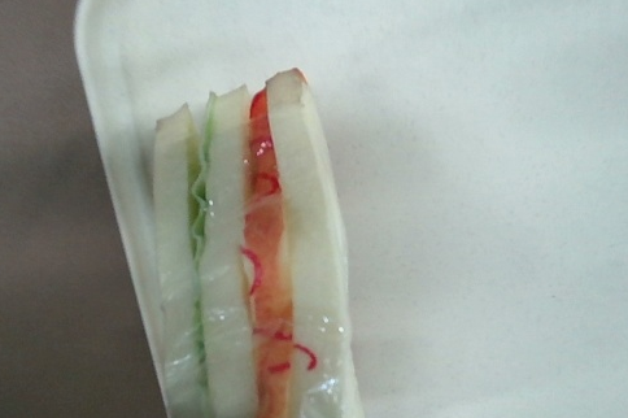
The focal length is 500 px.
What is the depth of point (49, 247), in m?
0.202
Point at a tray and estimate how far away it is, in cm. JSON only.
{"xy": [519, 87], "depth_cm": 17.9}
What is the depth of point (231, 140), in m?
0.132
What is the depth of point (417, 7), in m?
0.171
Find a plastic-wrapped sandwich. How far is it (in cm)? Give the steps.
Location: (260, 383)
Edge pixels: (164, 325), (347, 306)
Span in pixels = √((347 − 164)² + (325 − 306)²) = 184 px
Physical span ≈ 4.5 cm
Depth = focal length × physical span ÷ span in pixels = 500 × 4.5 ÷ 184 = 12.2 cm
